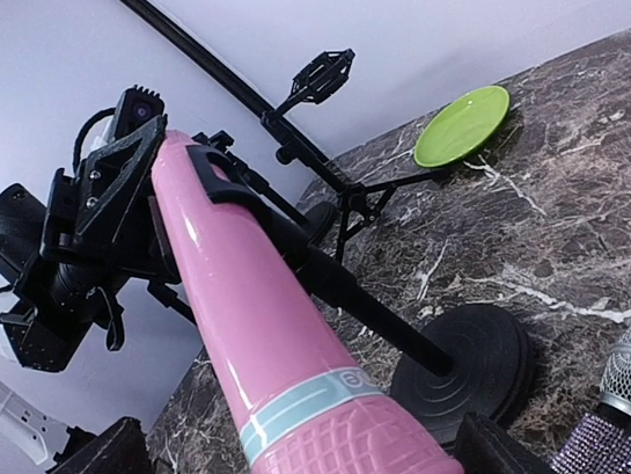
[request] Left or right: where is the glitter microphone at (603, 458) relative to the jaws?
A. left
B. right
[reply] B.
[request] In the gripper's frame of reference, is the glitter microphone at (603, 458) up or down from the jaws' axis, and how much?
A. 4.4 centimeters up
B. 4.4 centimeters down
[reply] B.
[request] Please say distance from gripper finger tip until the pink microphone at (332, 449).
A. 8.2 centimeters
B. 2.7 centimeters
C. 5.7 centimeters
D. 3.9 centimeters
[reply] B.
